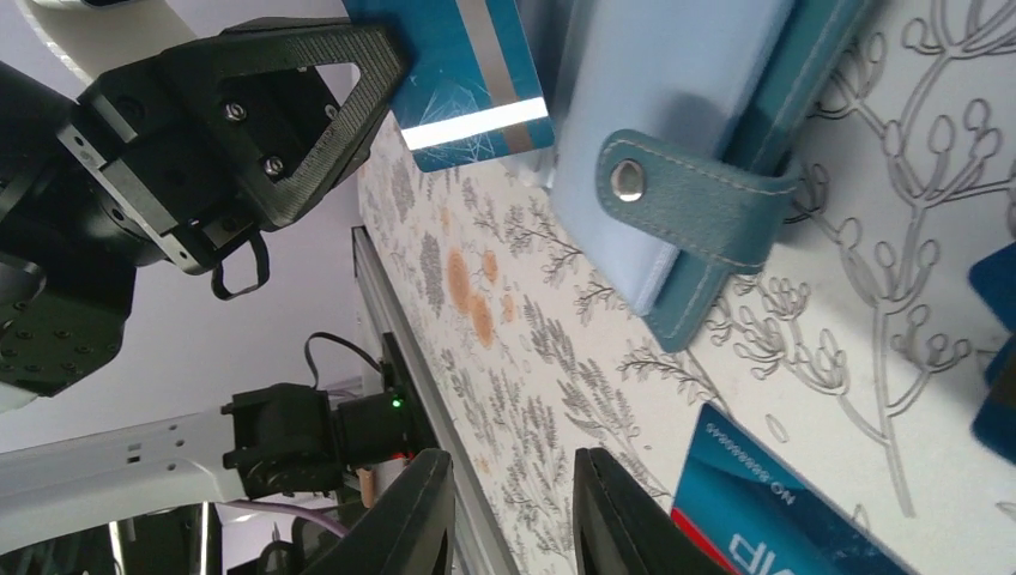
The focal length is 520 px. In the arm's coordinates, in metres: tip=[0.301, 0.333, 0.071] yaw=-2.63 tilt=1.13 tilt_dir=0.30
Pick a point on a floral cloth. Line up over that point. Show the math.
Floral cloth: pixel (845, 347)
Going straight down, the gripper lands at: (767, 403)
Error right in the picture ≈ 0.016 m
Error up in the picture ≈ 0.020 m
Picture right, in the arm's axes = (cos(yaw), sin(yaw)) = (cos(-2.63), sin(-2.63)) = (-0.872, -0.490)
Picture up, in the arm's axes = (-sin(yaw), cos(yaw)) = (0.490, -0.872)
Move = error right × picture right + error up × picture up = 0.016 × (-0.872, -0.490) + 0.020 × (0.490, -0.872) = (-0.004, -0.025) m
New position = tip + move = (0.301, 0.333) + (-0.004, -0.025) = (0.297, 0.308) m
Length of the move = √((-0.004)² + (-0.025)²) = 0.025 m
Lined up to begin with (within 0.02 m)? 0.025 ≥ 0.02, so no
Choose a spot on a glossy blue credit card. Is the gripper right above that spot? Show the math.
Glossy blue credit card: pixel (467, 102)
Going straight down, the gripper lands at: (767, 403)
Error right in the picture ≈ -0.086 m
Error up in the picture ≈ 0.075 m
Picture right, in the arm's axes = (cos(yaw), sin(yaw)) = (cos(-2.63), sin(-2.63)) = (-0.872, -0.490)
Picture up, in the arm's axes = (-sin(yaw), cos(yaw)) = (0.490, -0.872)
Move = error right × picture right + error up × picture up = -0.086 × (-0.872, -0.490) + 0.075 × (0.490, -0.872) = (0.112, -0.023) m
New position = tip + move = (0.301, 0.333) + (0.112, -0.023) = (0.413, 0.310) m
Length of the move = √(0.112² + (-0.023)²) = 0.114 m
Lined up (within 0.02 m)? 0.114 ≥ 0.02, so no
